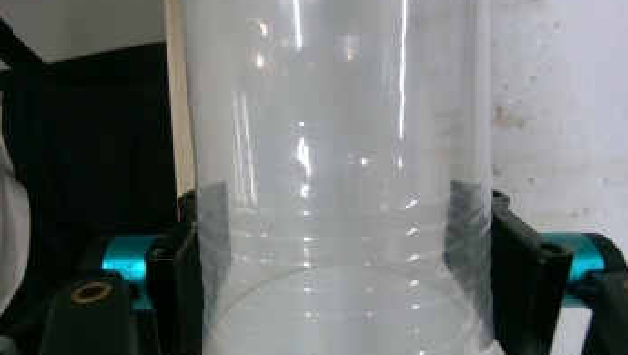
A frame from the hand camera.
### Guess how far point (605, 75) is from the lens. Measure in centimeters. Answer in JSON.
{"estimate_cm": 22.5}

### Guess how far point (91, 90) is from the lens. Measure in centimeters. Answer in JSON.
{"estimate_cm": 41.2}

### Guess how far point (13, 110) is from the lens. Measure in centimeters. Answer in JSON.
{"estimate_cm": 39.8}

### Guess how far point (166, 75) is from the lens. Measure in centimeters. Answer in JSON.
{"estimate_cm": 45.4}

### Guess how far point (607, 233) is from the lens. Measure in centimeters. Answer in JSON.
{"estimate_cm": 20.7}

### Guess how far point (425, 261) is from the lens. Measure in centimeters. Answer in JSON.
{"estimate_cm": 8.7}

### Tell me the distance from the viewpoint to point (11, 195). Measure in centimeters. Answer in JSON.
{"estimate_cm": 36.2}

